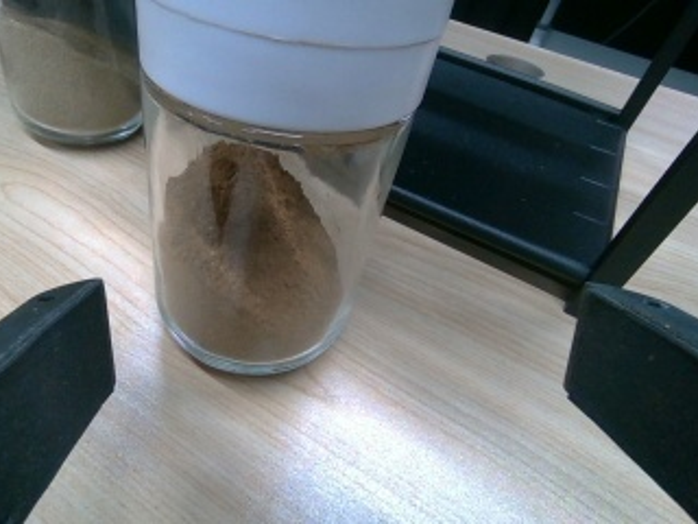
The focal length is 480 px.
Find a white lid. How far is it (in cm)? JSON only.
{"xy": [284, 64], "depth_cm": 7.4}
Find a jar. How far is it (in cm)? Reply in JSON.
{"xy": [66, 40], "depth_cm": 17.8}
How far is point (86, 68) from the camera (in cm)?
18.7
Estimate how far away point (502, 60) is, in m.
0.413
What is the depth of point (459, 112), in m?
0.280
